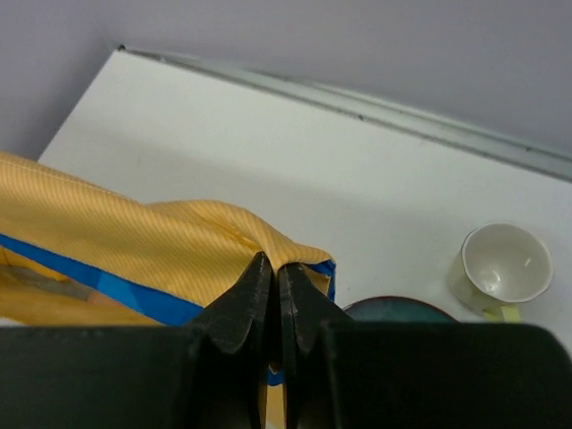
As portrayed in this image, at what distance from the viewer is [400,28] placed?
0.454 metres

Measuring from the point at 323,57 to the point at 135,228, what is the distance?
18.65 inches

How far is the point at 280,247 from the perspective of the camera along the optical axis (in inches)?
5.15

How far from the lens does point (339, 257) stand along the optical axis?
53.4cm

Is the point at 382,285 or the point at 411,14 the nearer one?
the point at 411,14

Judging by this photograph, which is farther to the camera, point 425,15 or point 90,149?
point 90,149

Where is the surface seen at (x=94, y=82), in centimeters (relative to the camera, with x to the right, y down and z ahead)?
(-35.4, -24.4, 71.9)

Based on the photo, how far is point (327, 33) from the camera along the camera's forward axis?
514 millimetres

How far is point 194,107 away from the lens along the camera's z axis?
2.167ft

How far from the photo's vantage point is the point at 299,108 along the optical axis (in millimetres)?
626

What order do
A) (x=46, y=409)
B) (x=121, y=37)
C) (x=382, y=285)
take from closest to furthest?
(x=46, y=409) → (x=382, y=285) → (x=121, y=37)

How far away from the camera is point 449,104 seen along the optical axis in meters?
0.541

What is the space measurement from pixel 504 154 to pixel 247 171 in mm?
360

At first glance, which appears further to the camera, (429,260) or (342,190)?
(342,190)

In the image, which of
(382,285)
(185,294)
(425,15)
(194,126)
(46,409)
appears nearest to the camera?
(46,409)

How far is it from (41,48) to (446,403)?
82.9 centimetres

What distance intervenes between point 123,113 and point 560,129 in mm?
653

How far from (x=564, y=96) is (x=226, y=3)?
1.435 ft

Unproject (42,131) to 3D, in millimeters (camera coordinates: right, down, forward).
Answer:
(-450, -153, 716)

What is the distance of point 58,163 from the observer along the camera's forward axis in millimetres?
669

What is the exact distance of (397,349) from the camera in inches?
1.31

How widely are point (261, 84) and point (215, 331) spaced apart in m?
0.629

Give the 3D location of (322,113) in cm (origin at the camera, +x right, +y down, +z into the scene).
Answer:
(5.6, -15.6, 61.5)
